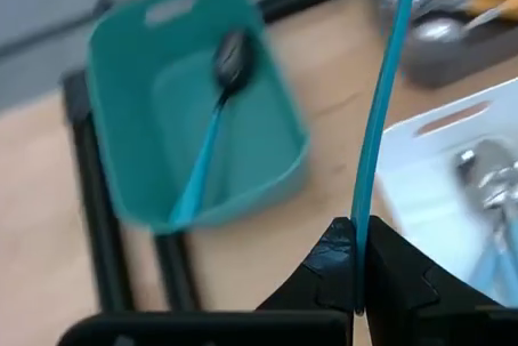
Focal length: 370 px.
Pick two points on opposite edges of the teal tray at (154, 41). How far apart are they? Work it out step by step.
Actual size ≈ 16.1 cm
Edge pixels: (98, 140), (278, 72)
Size in the image = √((278 - 98)² + (140 - 72)²) = 192 px
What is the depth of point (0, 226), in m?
0.33
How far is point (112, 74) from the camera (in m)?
0.32
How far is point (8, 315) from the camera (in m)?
0.30
